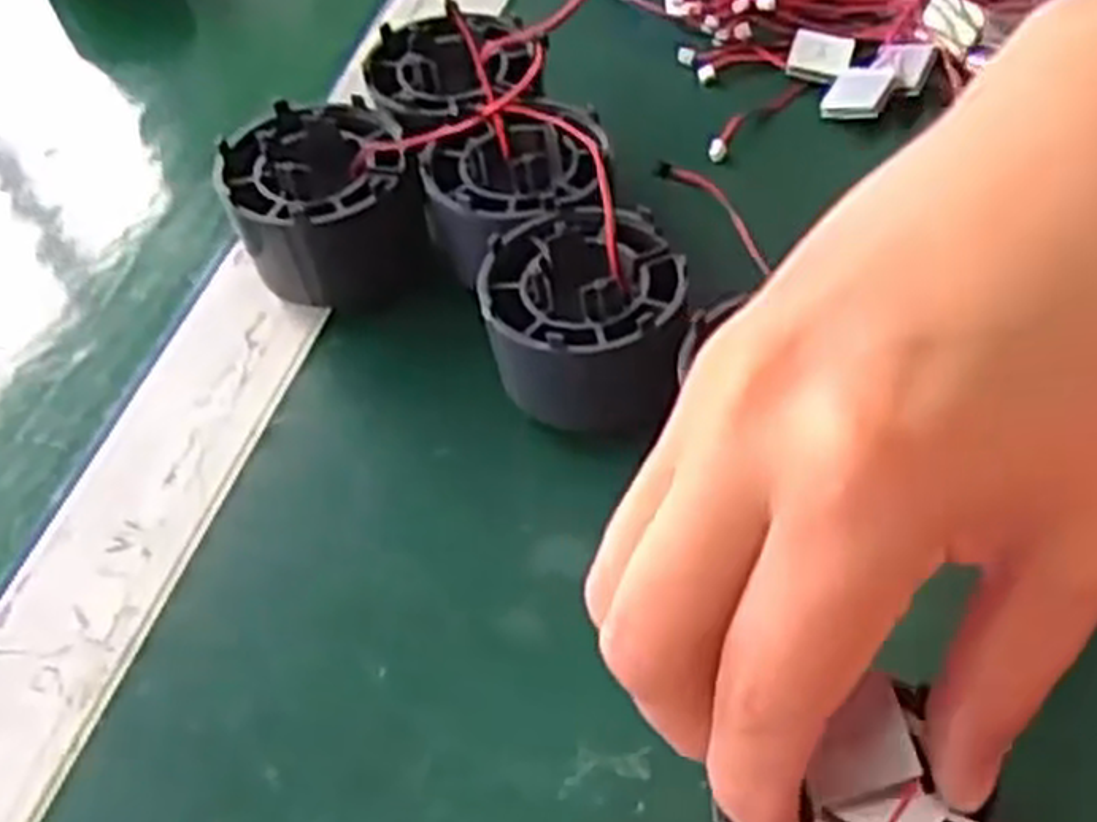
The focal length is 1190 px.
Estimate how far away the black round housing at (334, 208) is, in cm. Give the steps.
Edge pixels: (333, 102), (333, 314)
Actual size: about 6.0 cm
Size in pixels = 314 - 102 = 212 px
Distance from the camera = focal length * actual size / size in pixels = 1190 * 6.0 / 212 = 33.7 cm
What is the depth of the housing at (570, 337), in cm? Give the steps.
Edge pixels: (580, 208), (580, 439)
Actual size: about 6.1 cm
Size in pixels = 439 - 208 = 231 px
Distance from the camera = focal length * actual size / size in pixels = 1190 * 6.1 / 231 = 31.4 cm
